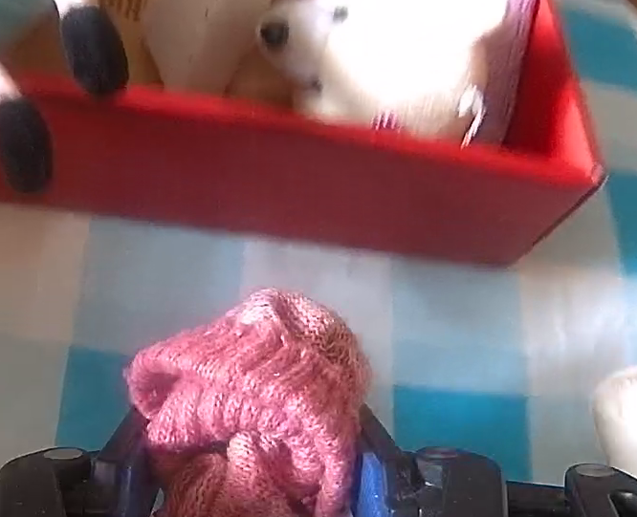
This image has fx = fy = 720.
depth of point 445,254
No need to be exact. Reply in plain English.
Around 26 cm.
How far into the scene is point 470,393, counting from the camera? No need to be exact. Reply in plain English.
Maybe 25 cm.
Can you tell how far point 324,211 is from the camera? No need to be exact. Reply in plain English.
Maybe 24 cm.
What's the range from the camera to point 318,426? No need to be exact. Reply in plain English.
About 12 cm from the camera.
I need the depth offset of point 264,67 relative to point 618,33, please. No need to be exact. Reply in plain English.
Looks like -14 cm.
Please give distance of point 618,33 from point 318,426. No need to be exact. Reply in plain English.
About 35 cm, straight-line.
